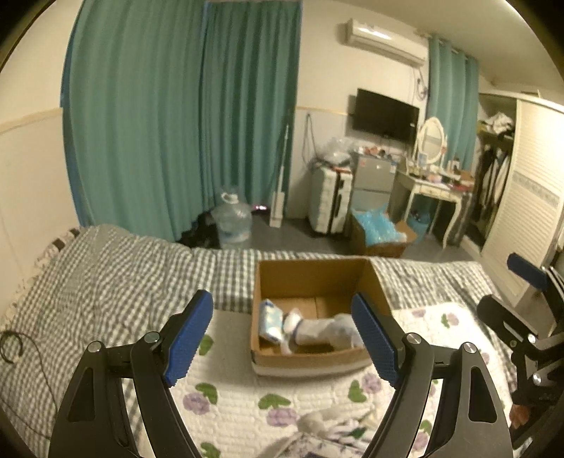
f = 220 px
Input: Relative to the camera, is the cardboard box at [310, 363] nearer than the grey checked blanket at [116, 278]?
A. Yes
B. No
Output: A
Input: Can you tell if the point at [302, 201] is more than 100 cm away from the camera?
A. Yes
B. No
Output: A
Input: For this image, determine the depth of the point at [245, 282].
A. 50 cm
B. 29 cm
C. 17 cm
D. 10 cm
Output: A
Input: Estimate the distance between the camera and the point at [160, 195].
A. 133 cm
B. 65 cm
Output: A
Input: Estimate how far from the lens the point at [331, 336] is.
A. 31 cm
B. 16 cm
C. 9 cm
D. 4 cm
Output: A
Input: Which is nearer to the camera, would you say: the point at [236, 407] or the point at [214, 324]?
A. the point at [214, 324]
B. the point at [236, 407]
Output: B
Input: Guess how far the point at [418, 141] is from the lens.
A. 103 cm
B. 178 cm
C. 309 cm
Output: B
